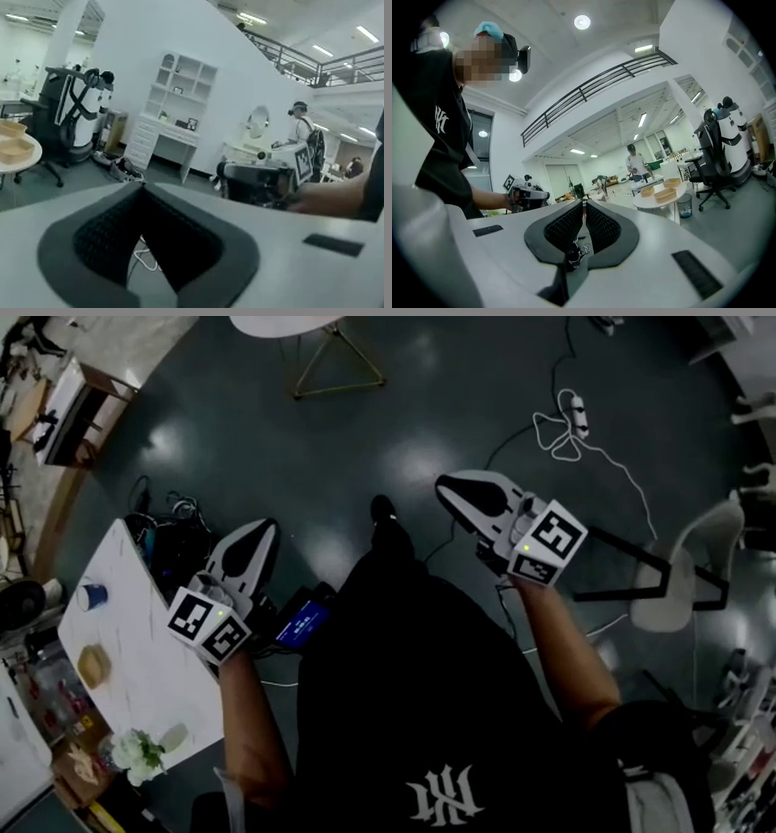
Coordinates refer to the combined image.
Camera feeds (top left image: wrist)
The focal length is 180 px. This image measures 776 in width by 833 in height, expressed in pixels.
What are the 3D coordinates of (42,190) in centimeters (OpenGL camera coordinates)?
(-120.4, -39.3, -125.8)

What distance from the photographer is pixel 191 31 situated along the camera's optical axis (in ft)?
8.863

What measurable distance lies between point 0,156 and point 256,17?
872.5 centimetres

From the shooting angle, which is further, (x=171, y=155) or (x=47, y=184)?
(x=171, y=155)

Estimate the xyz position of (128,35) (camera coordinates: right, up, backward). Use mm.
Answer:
(-1027, 2022, -2557)

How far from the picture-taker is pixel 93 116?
1.926 metres

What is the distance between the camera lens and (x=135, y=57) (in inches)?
105.24

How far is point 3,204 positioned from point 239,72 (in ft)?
11.610

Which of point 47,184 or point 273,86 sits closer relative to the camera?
point 47,184

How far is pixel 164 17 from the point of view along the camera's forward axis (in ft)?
8.408

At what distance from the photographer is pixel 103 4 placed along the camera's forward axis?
7.074 feet

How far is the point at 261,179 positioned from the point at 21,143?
33.18 inches

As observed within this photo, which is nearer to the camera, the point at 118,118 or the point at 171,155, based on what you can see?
the point at 118,118

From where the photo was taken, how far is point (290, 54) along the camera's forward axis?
4.926 m

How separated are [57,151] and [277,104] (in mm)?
3510

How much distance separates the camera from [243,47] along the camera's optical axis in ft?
9.651

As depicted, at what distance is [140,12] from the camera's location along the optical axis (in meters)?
2.474
